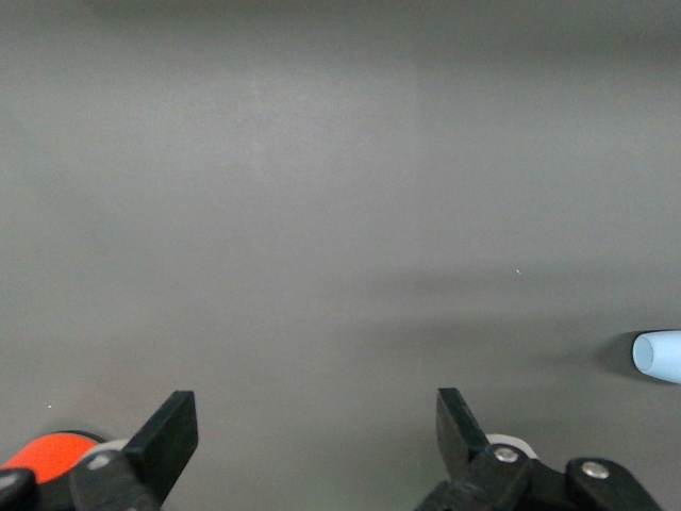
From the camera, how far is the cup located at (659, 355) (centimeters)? 53.4 cm.
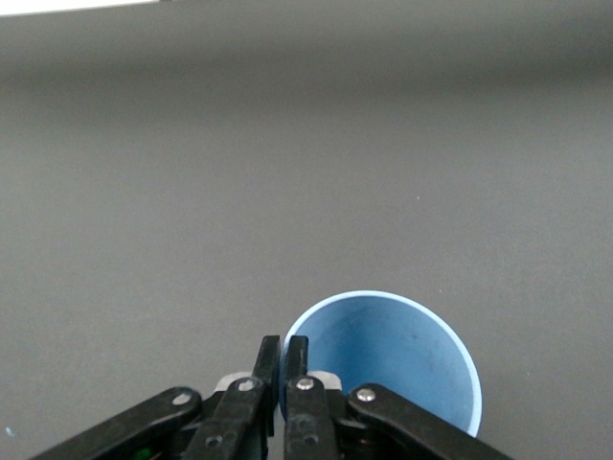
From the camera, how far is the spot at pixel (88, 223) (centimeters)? 33.3 cm.
